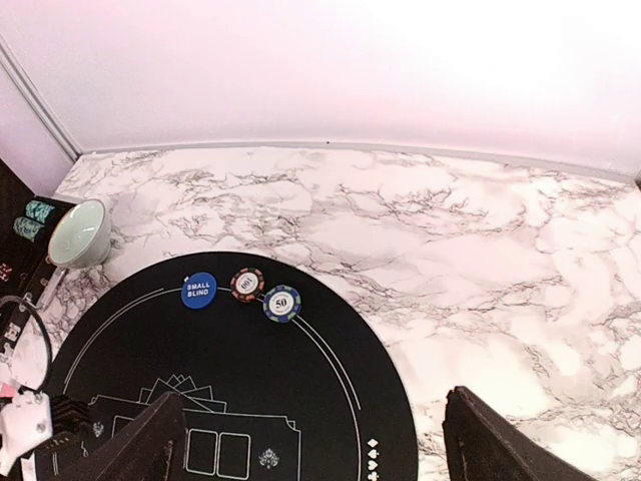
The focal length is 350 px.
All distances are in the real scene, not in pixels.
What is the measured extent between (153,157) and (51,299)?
1.040ft

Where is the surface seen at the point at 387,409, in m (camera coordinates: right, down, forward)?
(0.070, 0.159, 0.289)

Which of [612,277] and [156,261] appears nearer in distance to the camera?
[612,277]

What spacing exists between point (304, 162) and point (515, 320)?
350 millimetres

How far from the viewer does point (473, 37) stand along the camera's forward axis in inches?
13.05

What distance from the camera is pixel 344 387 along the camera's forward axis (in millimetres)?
309

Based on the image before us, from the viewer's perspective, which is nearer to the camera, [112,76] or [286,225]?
[286,225]

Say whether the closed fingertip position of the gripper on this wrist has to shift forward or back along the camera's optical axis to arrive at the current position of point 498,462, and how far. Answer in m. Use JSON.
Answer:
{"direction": "back", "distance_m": 0.033}

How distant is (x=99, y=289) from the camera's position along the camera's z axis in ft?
1.45

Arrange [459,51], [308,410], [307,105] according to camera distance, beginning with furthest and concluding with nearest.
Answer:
1. [307,105]
2. [459,51]
3. [308,410]

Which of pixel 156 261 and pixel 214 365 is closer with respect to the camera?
pixel 214 365

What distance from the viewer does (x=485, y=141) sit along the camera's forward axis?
44.6cm

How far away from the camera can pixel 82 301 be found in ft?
1.43

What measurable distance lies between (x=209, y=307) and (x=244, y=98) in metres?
0.32

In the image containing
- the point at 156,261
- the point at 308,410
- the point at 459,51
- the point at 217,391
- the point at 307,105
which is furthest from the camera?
the point at 307,105

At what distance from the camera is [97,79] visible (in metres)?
0.53

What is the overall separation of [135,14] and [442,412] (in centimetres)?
64.6

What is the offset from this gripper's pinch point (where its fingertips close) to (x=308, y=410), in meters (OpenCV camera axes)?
(-0.004, 0.112, 0.209)

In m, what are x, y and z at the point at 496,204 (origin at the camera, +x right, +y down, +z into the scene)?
(0.233, -0.042, 0.394)

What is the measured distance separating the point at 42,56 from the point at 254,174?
54.2cm

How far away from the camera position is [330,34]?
38.5cm

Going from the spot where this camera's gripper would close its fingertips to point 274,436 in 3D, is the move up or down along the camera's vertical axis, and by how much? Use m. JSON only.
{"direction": "down", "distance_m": 0.137}

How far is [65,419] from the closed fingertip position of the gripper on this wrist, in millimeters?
204

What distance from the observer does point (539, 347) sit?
288mm

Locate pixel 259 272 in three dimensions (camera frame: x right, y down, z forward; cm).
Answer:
(-5.9, 3.8, 38.6)

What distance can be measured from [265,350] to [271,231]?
0.15m

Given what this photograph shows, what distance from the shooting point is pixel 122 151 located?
64.2 centimetres
